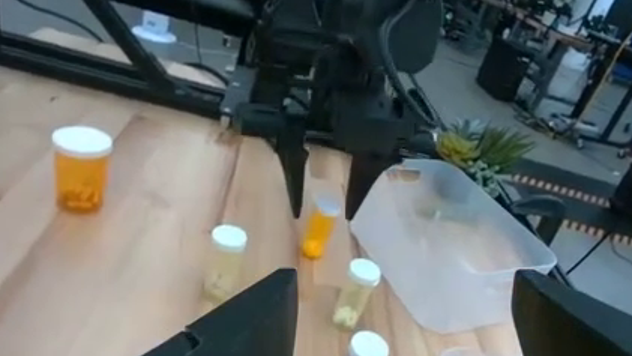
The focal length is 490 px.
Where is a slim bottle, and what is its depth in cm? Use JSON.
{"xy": [364, 269], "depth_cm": 39.2}
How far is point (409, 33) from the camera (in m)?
0.34
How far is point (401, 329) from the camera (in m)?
0.44
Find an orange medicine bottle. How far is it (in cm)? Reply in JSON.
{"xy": [80, 141], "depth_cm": 40.3}
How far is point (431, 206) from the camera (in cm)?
59.5
